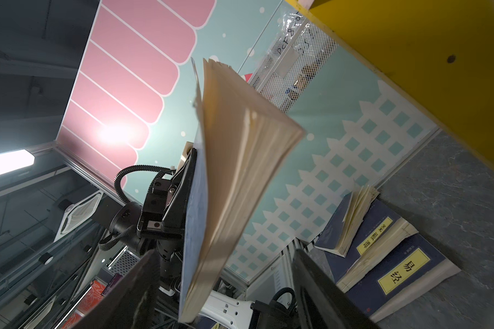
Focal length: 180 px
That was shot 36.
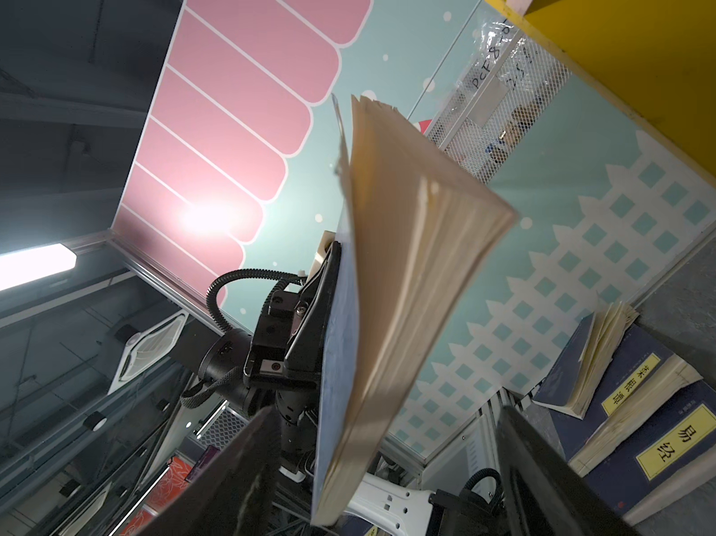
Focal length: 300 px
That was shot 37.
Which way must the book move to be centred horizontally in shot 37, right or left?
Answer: left
